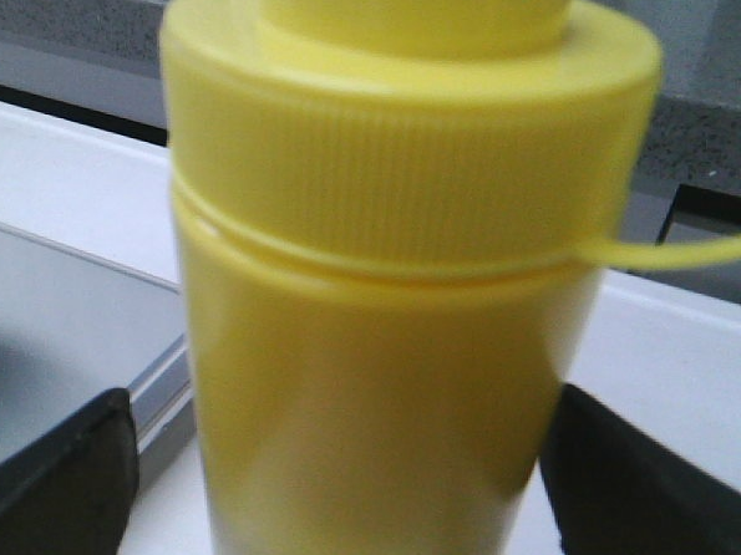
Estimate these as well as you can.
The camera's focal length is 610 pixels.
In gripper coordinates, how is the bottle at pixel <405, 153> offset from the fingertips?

right by 0.4 centimeters; up by 5.9 centimeters; back by 3.4 centimeters

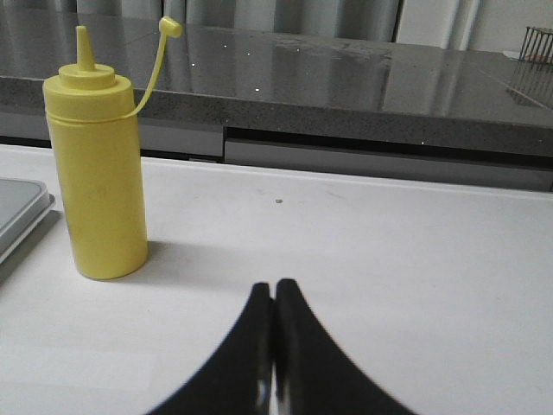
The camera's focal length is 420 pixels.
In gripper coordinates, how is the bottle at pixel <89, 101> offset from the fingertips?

left by 13.1 centimeters; up by 2.9 centimeters; forward by 20.0 centimeters

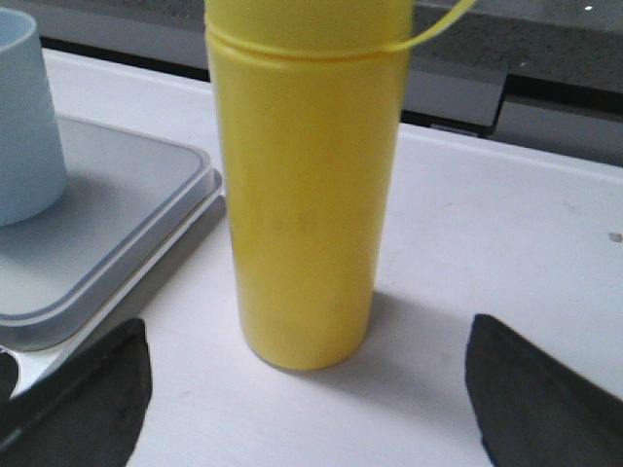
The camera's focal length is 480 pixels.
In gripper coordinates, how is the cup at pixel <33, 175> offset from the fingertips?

left by 13.0 centimeters; up by 1.3 centimeters; forward by 11.6 centimeters

